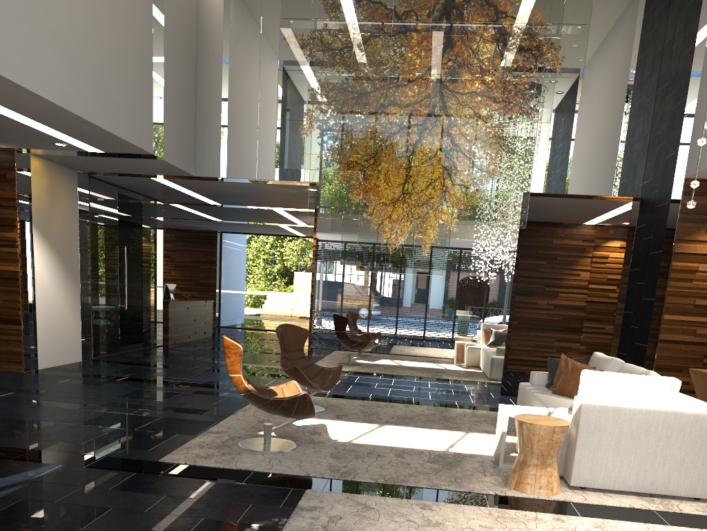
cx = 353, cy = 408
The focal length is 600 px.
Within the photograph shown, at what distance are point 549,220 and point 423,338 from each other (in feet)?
13.2

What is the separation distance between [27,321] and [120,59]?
11.6 ft

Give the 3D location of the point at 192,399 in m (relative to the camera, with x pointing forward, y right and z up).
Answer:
(6.83, -1.85, 0.10)

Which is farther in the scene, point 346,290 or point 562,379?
point 346,290

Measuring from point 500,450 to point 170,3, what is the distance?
6795 mm

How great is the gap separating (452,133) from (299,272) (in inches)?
428

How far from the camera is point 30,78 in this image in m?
4.94

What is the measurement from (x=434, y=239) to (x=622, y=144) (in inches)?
114

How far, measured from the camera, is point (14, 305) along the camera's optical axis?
304 inches

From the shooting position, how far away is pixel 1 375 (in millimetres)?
7565

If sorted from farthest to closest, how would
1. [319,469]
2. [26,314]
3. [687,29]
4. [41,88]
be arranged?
[26,314] > [687,29] > [41,88] > [319,469]

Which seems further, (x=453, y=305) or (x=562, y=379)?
(x=453, y=305)

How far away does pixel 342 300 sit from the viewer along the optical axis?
862 centimetres

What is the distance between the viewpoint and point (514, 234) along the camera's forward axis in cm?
818

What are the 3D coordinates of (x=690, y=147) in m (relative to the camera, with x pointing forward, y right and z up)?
(6.50, 3.68, 2.85)

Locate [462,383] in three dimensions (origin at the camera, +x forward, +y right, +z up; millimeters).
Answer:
(8631, 1576, 367)

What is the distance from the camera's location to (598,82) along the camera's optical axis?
7.72m

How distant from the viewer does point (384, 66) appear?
280 inches

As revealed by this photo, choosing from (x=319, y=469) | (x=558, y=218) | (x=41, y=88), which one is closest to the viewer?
(x=319, y=469)

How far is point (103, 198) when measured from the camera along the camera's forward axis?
9.46 metres

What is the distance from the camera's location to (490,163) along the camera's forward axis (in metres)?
7.19

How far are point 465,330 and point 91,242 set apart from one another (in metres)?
5.90

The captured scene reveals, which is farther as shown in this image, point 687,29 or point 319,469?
point 687,29
